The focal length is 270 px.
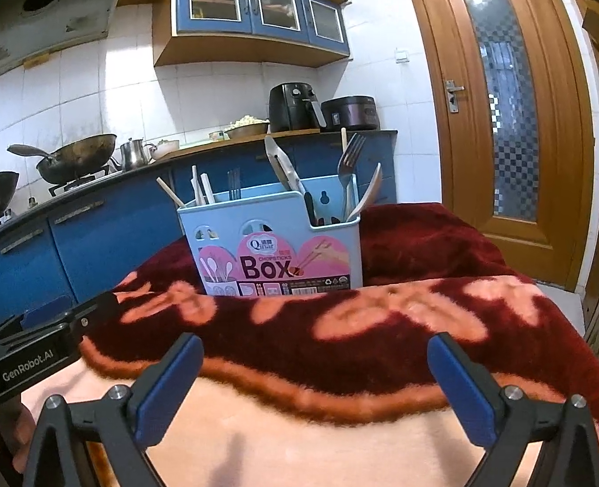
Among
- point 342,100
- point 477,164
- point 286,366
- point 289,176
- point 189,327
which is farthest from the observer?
point 342,100

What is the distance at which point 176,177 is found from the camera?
2.344ft

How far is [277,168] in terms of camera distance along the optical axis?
0.951ft

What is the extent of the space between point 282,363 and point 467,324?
0.478 feet

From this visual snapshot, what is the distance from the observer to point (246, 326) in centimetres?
23.3

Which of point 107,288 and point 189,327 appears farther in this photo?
point 107,288

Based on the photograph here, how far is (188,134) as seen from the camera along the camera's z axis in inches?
46.12

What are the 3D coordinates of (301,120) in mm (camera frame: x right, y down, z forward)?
(6, -591, 1216)

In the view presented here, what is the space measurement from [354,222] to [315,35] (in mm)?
1471

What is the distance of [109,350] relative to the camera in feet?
0.71

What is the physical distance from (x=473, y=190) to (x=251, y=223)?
1380 mm

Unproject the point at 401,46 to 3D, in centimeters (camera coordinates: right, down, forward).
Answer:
(55.3, -113.0, 117.2)

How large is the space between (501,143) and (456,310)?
4.320 ft

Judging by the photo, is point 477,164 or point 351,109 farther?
point 351,109

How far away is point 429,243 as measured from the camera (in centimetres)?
32.3

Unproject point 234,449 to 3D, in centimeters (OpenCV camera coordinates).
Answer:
(-3.8, 11.4, 11.7)

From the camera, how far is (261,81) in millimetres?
1382

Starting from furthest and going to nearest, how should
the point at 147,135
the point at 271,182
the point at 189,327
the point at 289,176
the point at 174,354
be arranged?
the point at 147,135 → the point at 271,182 → the point at 289,176 → the point at 189,327 → the point at 174,354

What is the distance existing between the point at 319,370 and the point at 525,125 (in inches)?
56.86

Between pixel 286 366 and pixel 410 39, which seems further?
pixel 410 39

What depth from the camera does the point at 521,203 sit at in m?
1.03

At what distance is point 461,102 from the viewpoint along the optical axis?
1.08 meters

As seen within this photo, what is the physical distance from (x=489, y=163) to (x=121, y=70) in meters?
1.84
